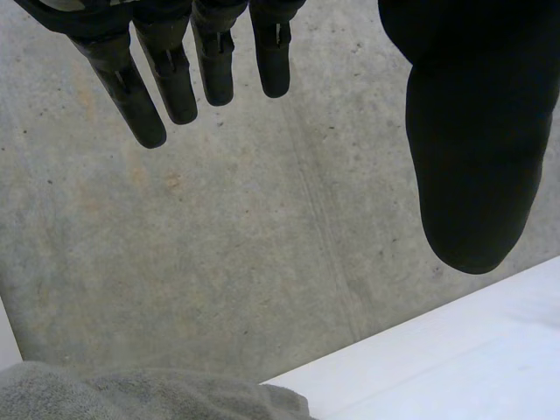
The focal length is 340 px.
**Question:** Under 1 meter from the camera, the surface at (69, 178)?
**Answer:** Yes.

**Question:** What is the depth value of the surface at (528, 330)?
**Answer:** Approximately 53.8 centimeters.

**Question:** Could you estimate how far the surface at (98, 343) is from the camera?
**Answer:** Approximately 59.8 centimeters.

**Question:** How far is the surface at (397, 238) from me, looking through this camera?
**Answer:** Approximately 71.4 centimeters.

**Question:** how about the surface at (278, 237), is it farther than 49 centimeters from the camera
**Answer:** Yes.

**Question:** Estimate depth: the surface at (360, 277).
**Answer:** Approximately 69.7 centimeters.

